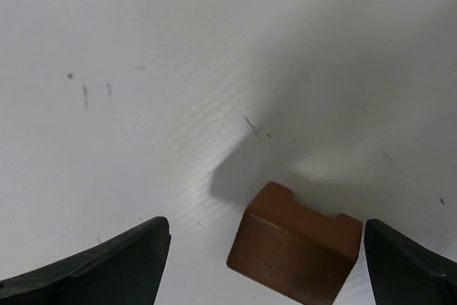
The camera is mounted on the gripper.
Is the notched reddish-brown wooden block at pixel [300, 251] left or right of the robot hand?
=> right
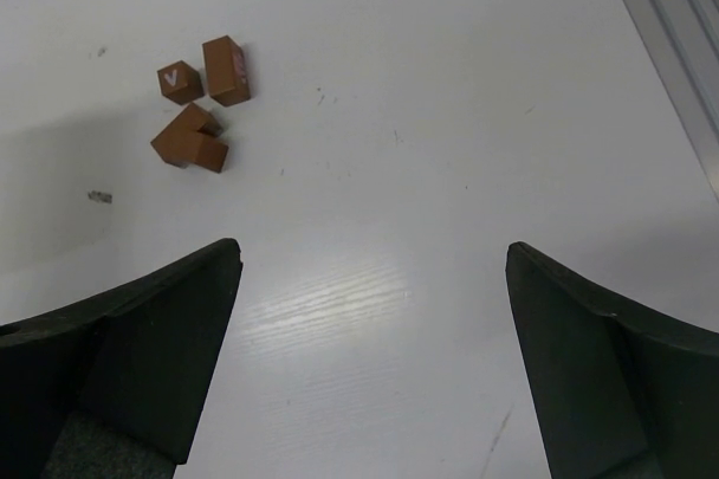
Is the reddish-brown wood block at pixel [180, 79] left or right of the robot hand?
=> left
